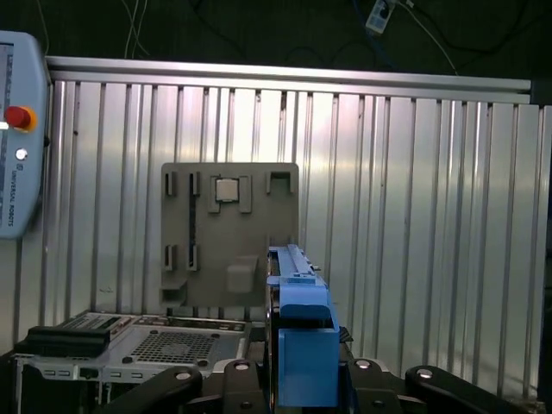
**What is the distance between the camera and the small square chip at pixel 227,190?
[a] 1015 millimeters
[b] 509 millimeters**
[b] 509 millimeters

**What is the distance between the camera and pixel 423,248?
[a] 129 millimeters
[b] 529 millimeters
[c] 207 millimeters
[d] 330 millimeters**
[b] 529 millimeters

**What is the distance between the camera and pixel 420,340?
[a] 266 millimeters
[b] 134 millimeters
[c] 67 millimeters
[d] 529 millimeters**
[d] 529 millimeters

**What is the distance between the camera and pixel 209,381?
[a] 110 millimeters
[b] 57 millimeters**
[a] 110 millimeters

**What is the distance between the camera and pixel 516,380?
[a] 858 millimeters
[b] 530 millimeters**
[b] 530 millimeters

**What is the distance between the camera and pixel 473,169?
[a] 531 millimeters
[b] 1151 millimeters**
[a] 531 millimeters

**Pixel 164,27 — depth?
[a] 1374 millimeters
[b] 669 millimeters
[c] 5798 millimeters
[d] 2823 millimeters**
[a] 1374 millimeters

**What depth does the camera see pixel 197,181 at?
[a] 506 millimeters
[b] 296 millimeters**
[a] 506 millimeters

